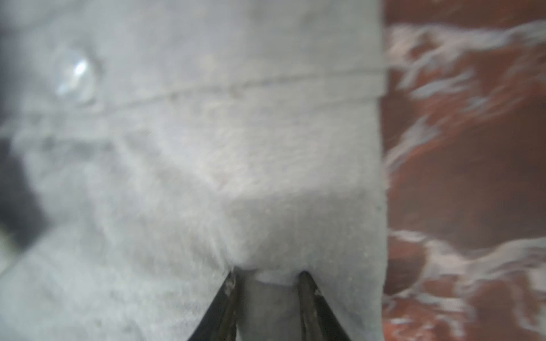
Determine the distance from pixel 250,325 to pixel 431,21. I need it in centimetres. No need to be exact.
13 centimetres
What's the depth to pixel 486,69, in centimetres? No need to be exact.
7 centimetres
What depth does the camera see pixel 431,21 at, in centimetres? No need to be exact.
7 centimetres
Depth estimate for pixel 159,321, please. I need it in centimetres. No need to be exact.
10 centimetres
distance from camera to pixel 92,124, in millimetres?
67 millimetres
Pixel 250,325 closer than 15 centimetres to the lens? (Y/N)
Y
